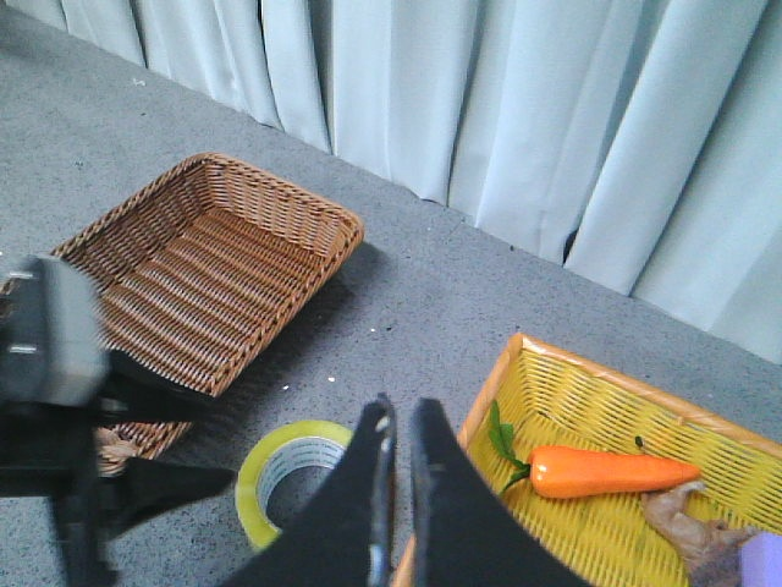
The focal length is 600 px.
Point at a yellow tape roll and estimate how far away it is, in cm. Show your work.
Location: (308, 443)
Edges: (240, 521), (323, 420)
Size in the image = sqrt((323 - 240)**2 + (521 - 420)**2) = 131 px
Real size ~ 10.0 cm
Depth = focal length * real size / size in the image = 600 * 10.0 / 131 = 45.8 cm
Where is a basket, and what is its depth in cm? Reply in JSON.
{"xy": [208, 262], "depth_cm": 65.5}
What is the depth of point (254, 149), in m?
0.81
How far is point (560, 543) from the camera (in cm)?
47.4
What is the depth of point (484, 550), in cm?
6.7
